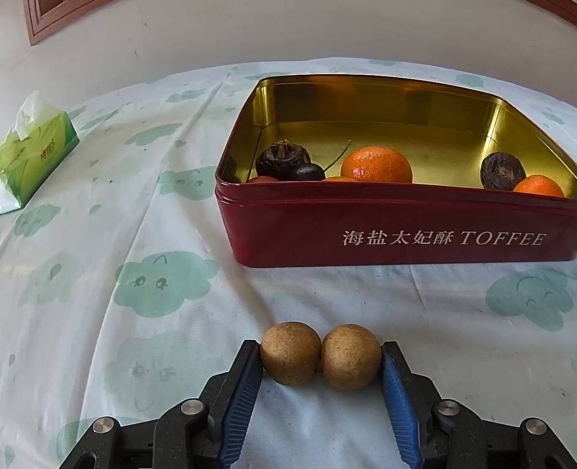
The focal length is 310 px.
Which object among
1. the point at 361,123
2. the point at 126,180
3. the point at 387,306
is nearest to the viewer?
the point at 387,306

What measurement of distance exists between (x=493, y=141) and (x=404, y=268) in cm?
21.6

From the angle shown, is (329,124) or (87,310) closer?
(87,310)

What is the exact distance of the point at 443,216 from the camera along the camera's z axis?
0.428 feet

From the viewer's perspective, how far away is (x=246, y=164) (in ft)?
0.669

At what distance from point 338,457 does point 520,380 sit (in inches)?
3.61

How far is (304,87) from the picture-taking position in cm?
25.8

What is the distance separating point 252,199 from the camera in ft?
0.435

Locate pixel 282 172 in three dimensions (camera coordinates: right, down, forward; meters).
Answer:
(-0.004, -0.039, 0.191)

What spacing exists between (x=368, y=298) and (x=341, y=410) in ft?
0.184

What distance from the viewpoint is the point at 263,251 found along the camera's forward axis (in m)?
0.153

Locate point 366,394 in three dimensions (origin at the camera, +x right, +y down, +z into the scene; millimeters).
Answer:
(30, 64, 109)

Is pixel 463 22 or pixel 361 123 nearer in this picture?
pixel 361 123

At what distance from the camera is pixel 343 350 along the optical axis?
10.0cm

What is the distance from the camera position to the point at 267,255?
154mm

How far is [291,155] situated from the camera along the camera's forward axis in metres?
0.197

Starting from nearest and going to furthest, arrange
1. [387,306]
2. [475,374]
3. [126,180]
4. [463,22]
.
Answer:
[475,374]
[387,306]
[126,180]
[463,22]

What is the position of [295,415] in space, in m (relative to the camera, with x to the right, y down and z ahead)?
(0.001, 0.070, 0.106)

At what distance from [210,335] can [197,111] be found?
0.962 feet

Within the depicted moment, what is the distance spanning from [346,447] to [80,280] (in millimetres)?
180

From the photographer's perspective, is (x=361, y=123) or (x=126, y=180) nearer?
(x=126, y=180)

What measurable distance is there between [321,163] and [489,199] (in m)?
0.134

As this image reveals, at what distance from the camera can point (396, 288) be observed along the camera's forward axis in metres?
0.145
